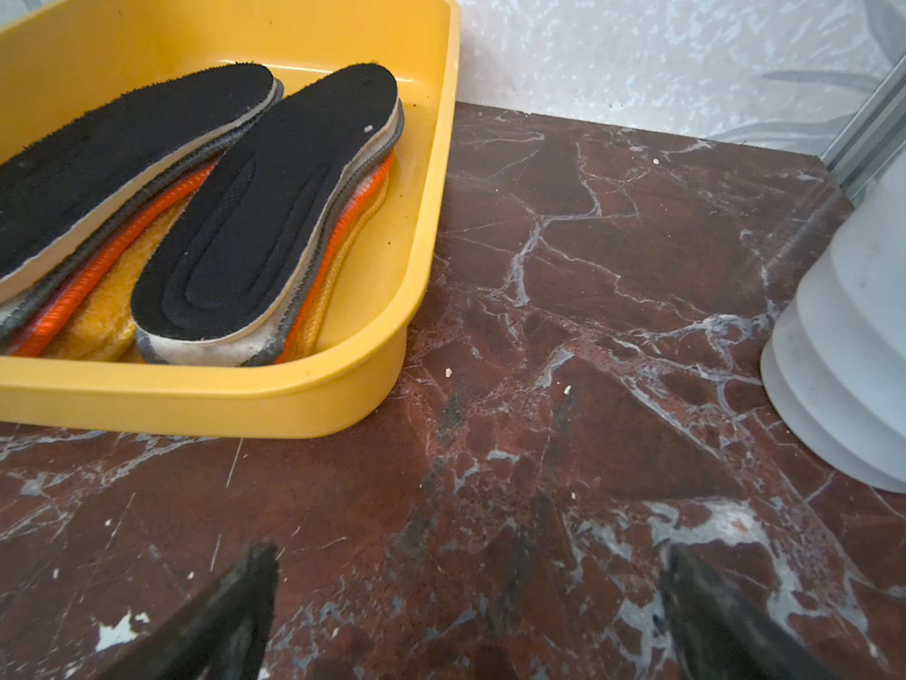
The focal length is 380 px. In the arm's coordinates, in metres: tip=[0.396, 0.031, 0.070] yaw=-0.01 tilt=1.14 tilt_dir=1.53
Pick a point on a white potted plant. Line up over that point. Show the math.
White potted plant: pixel (891, 360)
Going straight down, the gripper lands at: (454, 595)
Offset right in the picture ≈ 0.155 m
Offset up in the picture ≈ 0.065 m
Picture right, in the arm's axes = (cos(yaw), sin(yaw)) = (cos(-0.01), sin(-0.01)) = (1.000, -0.010)
Picture up, in the arm's axes = (-sin(yaw), cos(yaw)) = (0.010, 1.000)
Move = offset right * picture right + offset up * picture up = 0.155 * (1.000, -0.010) + 0.065 * (0.010, 1.000) = (0.156, 0.063) m
Target = tip + move = (0.396, 0.031) + (0.156, 0.063) = (0.552, 0.094) m
Length of the move = sqrt(0.156^2 + 0.063^2) = 0.168 m
Lined up already (within 0.02 m)? 0.168 >= 0.02, so no
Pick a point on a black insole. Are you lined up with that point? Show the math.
Black insole: pixel (219, 270)
Going straight down, the gripper lands at: (454, 595)
Offset right in the picture ≈ -0.111 m
Offset up in the picture ≈ 0.110 m
Picture right, in the arm's axes = (cos(yaw), sin(yaw)) = (cos(-0.01), sin(-0.01)) = (1.000, -0.010)
Picture up, in the arm's axes = (-sin(yaw), cos(yaw)) = (0.010, 1.000)
Move = offset right * picture right + offset up * picture up = -0.111 * (1.000, -0.010) + 0.110 * (0.010, 1.000) = (-0.110, 0.111) m
Target = tip + move = (0.396, 0.031) + (-0.110, 0.111) = (0.286, 0.142) m
Length of the move = sqrt((-0.110)^2 + 0.111^2) = 0.156 m
Lined up (within 0.02 m)? 0.156 >= 0.02, so no
